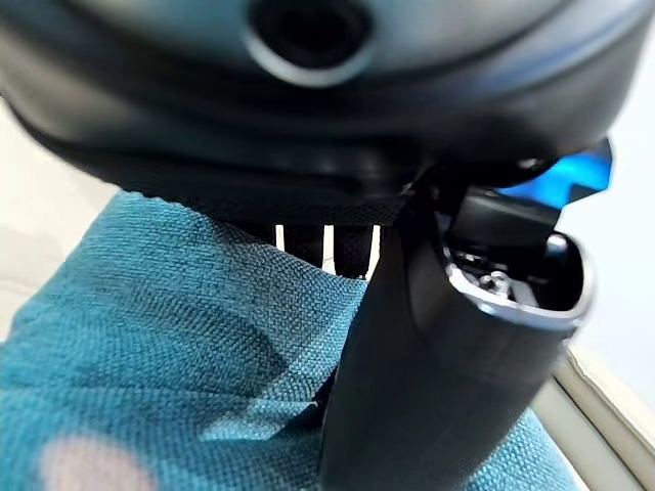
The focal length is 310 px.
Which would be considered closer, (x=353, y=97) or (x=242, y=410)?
(x=353, y=97)

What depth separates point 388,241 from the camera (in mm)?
72

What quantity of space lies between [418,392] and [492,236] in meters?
0.036

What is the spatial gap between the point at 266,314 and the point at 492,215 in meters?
0.064

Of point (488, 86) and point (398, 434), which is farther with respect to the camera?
point (398, 434)

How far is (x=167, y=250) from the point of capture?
94 millimetres

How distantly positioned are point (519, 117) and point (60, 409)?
4.61 inches

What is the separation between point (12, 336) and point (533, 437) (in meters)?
0.161

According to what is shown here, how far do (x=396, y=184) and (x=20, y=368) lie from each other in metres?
0.109

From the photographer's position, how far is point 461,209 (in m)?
0.062

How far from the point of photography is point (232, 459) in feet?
0.257

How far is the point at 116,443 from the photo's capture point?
0.242 ft

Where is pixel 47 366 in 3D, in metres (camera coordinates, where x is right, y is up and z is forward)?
(-0.079, -0.029, 0.083)

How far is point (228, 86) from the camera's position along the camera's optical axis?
0.158 ft

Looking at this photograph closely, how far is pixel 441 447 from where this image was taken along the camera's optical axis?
0.070 metres

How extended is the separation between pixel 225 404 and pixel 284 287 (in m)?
0.035

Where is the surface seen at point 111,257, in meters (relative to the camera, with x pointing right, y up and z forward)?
(-0.071, 0.000, 0.096)

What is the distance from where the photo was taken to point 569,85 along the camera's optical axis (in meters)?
0.048

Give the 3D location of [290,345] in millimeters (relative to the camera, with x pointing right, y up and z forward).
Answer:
(-15, -25, 88)

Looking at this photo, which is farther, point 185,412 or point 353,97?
point 185,412

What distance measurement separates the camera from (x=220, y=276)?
0.091 meters
